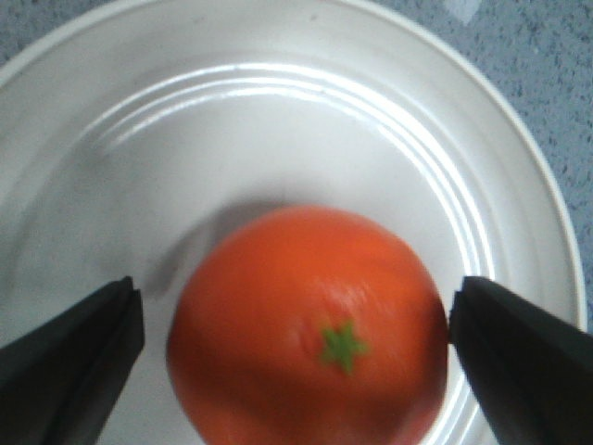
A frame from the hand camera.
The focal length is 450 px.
the spot at [168, 20] distance from viewpoint (centimetres) ... 13.3
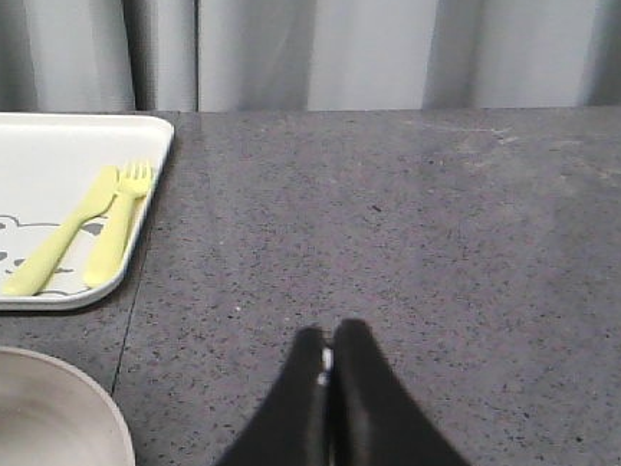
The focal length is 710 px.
the spot at [331, 284] distance from viewpoint (centimetres) ... 47.1
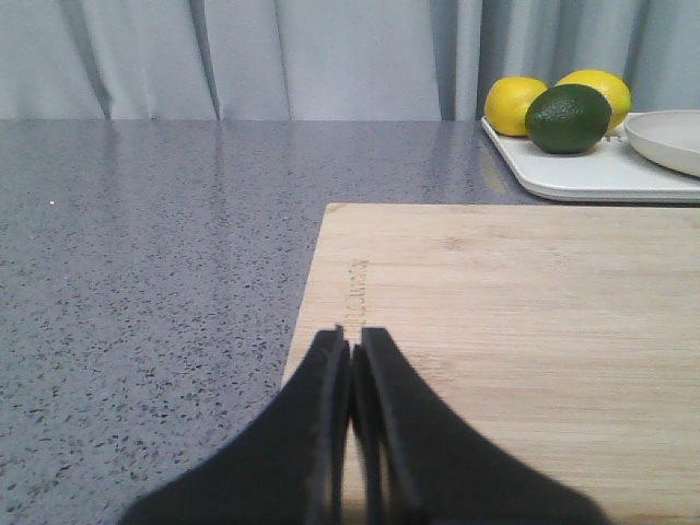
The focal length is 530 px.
the spot at [336, 382] distance from viewpoint (centimetres) ... 9.6
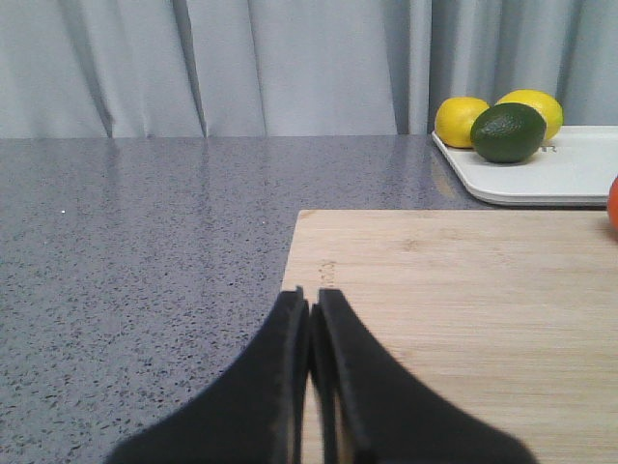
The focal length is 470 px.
the spot at [37, 236] distance from viewpoint (centimetres) ... 38.7
